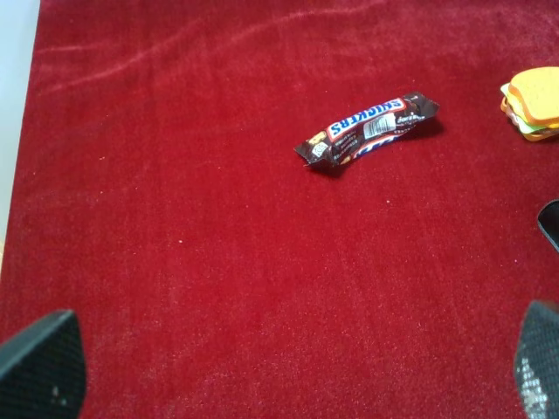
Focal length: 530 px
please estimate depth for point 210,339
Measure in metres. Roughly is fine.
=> 0.38 metres
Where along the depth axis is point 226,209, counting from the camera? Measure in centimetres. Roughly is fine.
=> 43 centimetres
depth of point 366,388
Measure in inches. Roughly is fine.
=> 14 inches
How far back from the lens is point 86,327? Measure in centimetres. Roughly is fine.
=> 39 centimetres
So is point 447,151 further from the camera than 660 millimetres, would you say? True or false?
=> False
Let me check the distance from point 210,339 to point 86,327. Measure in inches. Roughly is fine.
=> 4 inches
